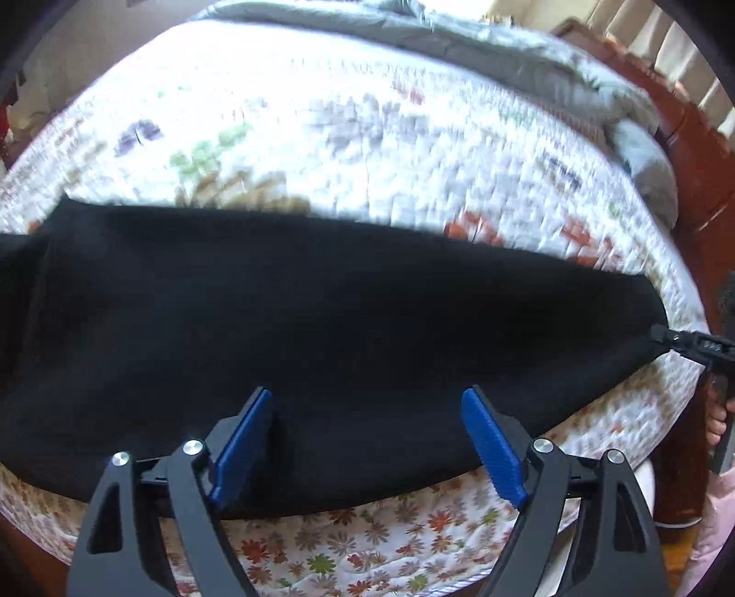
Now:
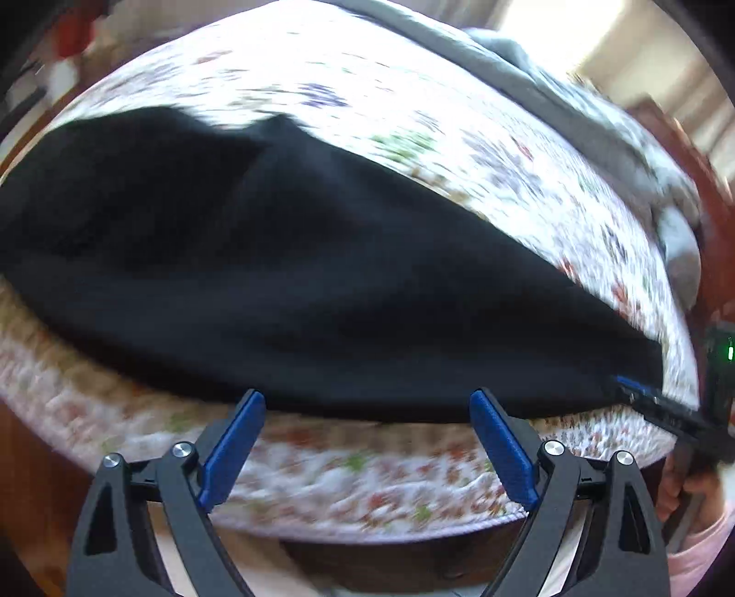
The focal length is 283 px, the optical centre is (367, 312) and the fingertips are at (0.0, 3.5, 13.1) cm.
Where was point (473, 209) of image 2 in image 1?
[282, 195]
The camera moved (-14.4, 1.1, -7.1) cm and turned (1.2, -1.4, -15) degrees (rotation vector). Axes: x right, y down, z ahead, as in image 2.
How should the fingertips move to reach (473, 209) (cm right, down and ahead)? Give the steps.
Same point in image 1: (282, 195)
Lens distortion: too large to triangulate
Depth ≈ 26.5 cm
Right of the camera ≈ 11.0 cm
Down from the camera ≈ -10.7 cm
From the fingertips = (right, down, depth) − fingertips = (11.0, -10.7, 26.5) − (0.0, 3.5, 13.1) = (11.0, -14.2, 13.4) cm
Would the fingertips close on that exact spot? no
